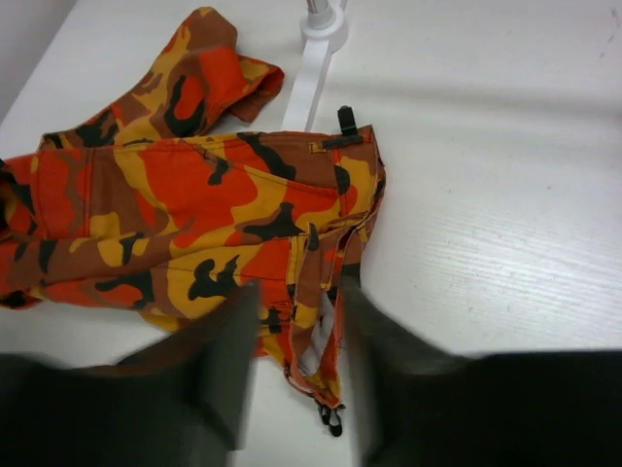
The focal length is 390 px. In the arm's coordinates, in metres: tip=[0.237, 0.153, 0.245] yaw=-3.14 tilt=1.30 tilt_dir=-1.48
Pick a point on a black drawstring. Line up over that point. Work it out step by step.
Black drawstring: pixel (328, 415)
Going straight down, the gripper lands at: (382, 352)
Error right in the picture ≈ -0.047 m
Error up in the picture ≈ -0.052 m
Picture right, in the arm's axes = (cos(yaw), sin(yaw)) = (cos(-3.14), sin(-3.14)) = (-1.000, -0.002)
Picture up, in the arm's axes = (-sin(yaw), cos(yaw)) = (0.002, -1.000)
Move = error right × picture right + error up × picture up = -0.047 × (-1.000, -0.002) + (-0.052) × (0.002, -1.000) = (0.047, 0.052) m
New position = tip + move = (0.237, 0.153) + (0.047, 0.052) = (0.284, 0.205) m
Length of the move = √(0.047² + 0.052²) = 0.070 m
Already lined up (within 0.02 m)? 0.070 ≥ 0.02, so no
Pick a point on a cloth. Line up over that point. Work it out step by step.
Cloth: pixel (137, 211)
Going straight down, the gripper lands at: (382, 352)
Error right in the picture ≈ -0.263 m
Error up in the picture ≈ 0.162 m
Picture right, in the arm's axes = (cos(yaw), sin(yaw)) = (cos(-3.14), sin(-3.14)) = (-1.000, -0.002)
Picture up, in the arm's axes = (-sin(yaw), cos(yaw)) = (0.002, -1.000)
Move = error right × picture right + error up × picture up = -0.263 × (-1.000, -0.002) + 0.162 × (0.002, -1.000) = (0.263, -0.161) m
New position = tip + move = (0.237, 0.153) + (0.263, -0.161) = (0.500, -0.008) m
Length of the move = √(0.263² + (-0.161)²) = 0.308 m
Already lined up (within 0.02 m)? 0.308 ≥ 0.02, so no
